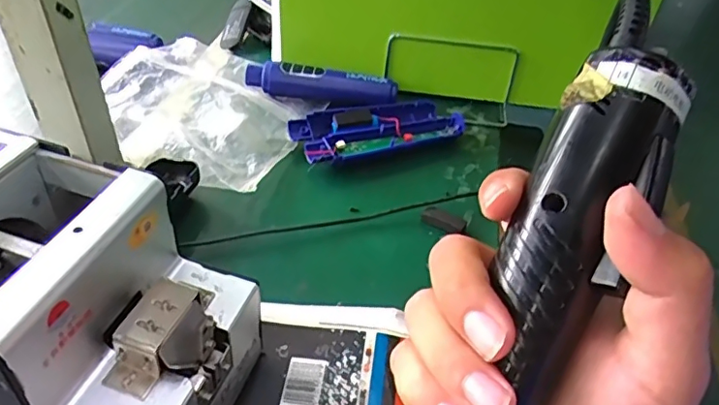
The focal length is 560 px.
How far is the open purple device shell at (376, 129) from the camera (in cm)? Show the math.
Edges: (291, 139), (465, 123)
True size ≈ 18.8 cm
Apparent size = √((465 - 291)² + (139 - 123)²) = 175 px
Depth = focal length × true size / apparent size = 560 × 18.8 / 175 = 60.2 cm
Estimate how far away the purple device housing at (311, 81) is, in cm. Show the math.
Edges: (244, 74), (396, 94)
True size ≈ 17.5 cm
Apparent size = √((396 - 244)² + (94 - 74)²) = 153 px
Depth = focal length × true size / apparent size = 560 × 17.5 / 153 = 64.1 cm
